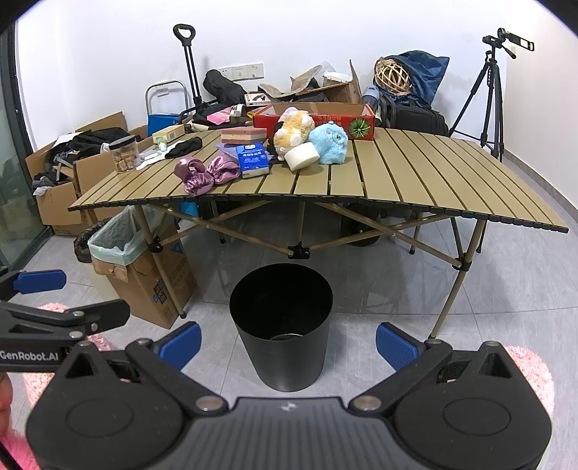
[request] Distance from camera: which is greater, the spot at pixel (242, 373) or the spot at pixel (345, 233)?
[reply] The spot at pixel (345, 233) is further away.
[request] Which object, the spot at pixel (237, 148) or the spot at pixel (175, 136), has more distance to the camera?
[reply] The spot at pixel (175, 136) is farther.
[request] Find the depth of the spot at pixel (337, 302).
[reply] The spot at pixel (337, 302) sits about 886 millimeters away.
